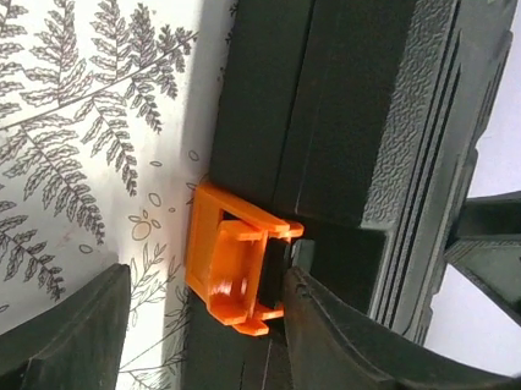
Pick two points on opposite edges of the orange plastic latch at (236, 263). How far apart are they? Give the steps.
True size ≈ 3.7 cm
Edges: (222, 322), (251, 204)
Apparent size = sqrt((251 - 222)^2 + (322 - 204)^2) = 122 px
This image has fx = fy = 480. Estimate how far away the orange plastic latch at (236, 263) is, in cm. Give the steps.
Distance from the camera = focal length * true size / apparent size = 480 * 3.7 / 122 = 14.6 cm
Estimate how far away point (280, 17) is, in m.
0.14
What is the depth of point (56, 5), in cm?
11.0
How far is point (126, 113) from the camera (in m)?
0.14
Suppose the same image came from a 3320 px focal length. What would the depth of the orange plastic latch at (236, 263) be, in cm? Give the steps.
Distance from the camera = focal length * true size / apparent size = 3320 * 3.7 / 122 = 100.7 cm
